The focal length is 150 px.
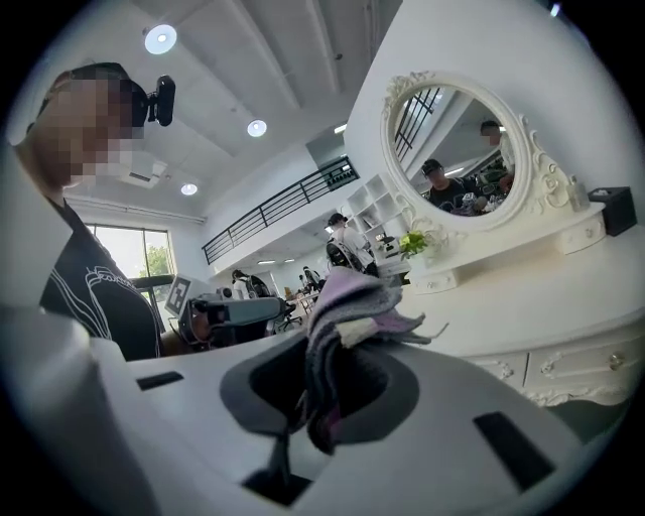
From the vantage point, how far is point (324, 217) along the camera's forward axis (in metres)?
3.955

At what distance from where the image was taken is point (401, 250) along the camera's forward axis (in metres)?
0.578

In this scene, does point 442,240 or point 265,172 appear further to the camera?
point 265,172

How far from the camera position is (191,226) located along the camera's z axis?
4397 millimetres

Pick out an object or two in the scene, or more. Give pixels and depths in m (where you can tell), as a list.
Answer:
- cloth (348, 323): 0.080 m
- tabletop (544, 292)

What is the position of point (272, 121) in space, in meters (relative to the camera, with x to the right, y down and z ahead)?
(-1.312, -3.587, 3.193)

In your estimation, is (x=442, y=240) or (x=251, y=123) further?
(x=251, y=123)

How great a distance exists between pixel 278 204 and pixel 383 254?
319.6 centimetres

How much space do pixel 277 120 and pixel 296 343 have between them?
495.5 centimetres

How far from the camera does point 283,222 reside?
4.106m

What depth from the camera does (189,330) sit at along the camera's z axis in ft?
0.517

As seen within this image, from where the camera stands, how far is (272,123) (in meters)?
3.243

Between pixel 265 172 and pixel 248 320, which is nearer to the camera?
pixel 248 320

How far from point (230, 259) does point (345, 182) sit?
4.212 metres

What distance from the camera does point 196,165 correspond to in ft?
10.871

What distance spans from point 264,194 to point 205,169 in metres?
2.094

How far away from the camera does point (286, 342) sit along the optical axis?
81 millimetres

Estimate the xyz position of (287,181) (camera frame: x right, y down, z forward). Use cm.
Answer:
(-96.4, -208.7, 404.3)
